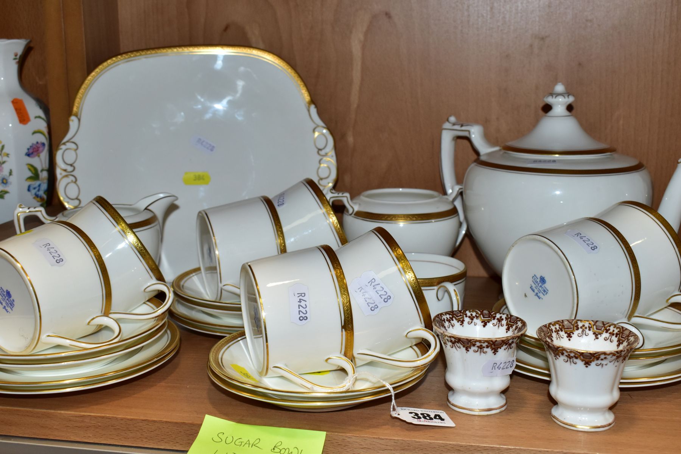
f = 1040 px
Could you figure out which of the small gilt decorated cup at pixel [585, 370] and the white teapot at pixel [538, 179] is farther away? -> The white teapot
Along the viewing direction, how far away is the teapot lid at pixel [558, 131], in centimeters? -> Roughly 80.6 cm
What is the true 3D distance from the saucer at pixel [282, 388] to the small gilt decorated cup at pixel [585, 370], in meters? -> Roughly 0.195 m
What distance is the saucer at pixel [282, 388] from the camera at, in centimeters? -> Roughly 68.1 cm
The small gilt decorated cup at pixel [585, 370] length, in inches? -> Roughly 2.7 in
